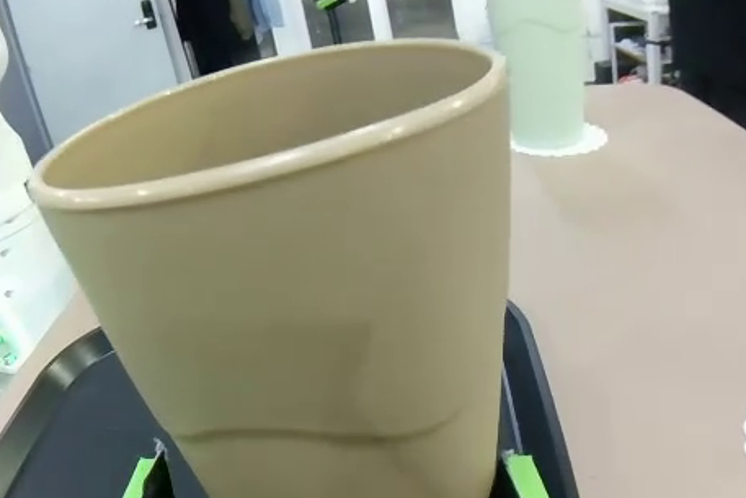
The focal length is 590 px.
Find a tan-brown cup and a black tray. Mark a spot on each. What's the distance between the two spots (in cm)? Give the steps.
Tan-brown cup: at (281, 232), depth ≈ 6.8 cm
Black tray: at (49, 482), depth ≈ 24.9 cm
Offset in the image plane ≈ 15.6 cm
Depth offset = 24.9 - 6.8 = 18.1 cm
Total distance = √(offset in the image plane² + depth offset²) = √(15.6² + 18.1²) = 23.9 cm
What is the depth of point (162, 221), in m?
0.07
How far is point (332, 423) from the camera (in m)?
0.09
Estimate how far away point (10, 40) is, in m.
3.46
